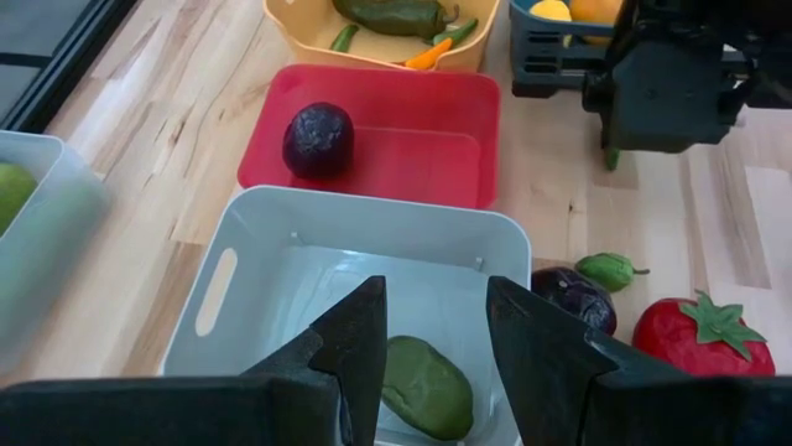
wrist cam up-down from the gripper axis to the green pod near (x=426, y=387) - down by 4 in
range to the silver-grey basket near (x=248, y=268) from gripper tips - 8 in
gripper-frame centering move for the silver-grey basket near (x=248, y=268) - left by 5 in; down by 3 in
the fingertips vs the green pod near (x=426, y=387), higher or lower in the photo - higher
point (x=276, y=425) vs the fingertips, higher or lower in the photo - lower
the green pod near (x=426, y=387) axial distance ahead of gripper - 4 in
